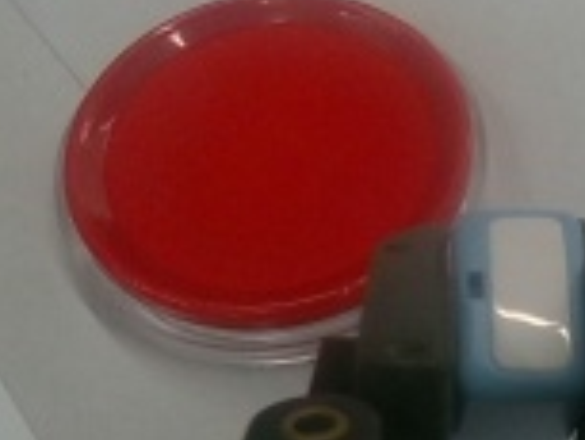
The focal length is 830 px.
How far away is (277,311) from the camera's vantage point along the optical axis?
0.456 feet

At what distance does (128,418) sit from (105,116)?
2.26 inches

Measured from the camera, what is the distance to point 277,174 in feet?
0.515

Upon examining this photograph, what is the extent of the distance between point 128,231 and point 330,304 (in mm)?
40

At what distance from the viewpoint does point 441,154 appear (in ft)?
0.498

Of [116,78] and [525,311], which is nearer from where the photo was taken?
[525,311]

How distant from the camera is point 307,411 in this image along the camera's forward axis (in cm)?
7.2

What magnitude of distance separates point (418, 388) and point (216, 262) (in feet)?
0.262

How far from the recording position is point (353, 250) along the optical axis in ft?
0.477

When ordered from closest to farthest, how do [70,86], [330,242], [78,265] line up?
[330,242], [78,265], [70,86]

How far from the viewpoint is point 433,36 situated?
0.186m

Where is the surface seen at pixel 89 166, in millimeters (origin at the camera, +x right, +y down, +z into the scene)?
(-36, -10, 162)

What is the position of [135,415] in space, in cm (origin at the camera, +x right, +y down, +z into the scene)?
(-2.6, 3.4, 15.0)

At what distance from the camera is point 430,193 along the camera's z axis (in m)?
0.148

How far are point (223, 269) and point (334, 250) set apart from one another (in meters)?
0.019

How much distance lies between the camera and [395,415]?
0.074 meters

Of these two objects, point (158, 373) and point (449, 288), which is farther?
point (158, 373)

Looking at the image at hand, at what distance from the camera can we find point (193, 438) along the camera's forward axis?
146 millimetres

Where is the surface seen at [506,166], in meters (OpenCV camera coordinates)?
(0.044, -0.011, 0.165)

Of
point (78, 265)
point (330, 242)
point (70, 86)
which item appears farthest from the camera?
point (70, 86)

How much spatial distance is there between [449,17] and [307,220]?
0.069 meters

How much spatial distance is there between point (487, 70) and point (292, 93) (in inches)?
1.76

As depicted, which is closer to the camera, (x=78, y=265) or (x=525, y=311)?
(x=525, y=311)
